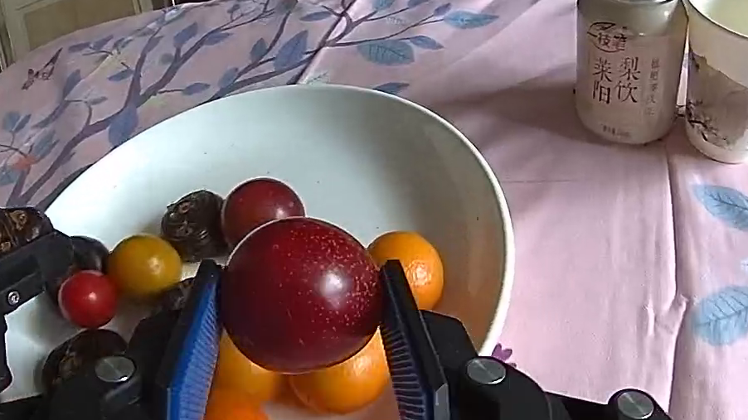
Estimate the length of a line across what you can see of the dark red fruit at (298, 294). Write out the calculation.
Real size ~ 3.5 cm
Edges: (288, 219), (309, 370)
Size in the image = sqrt((309 - 288)**2 + (370 - 219)**2) = 152 px
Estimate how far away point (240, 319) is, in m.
0.106
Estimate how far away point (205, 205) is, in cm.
26.1
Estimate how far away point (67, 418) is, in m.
0.061
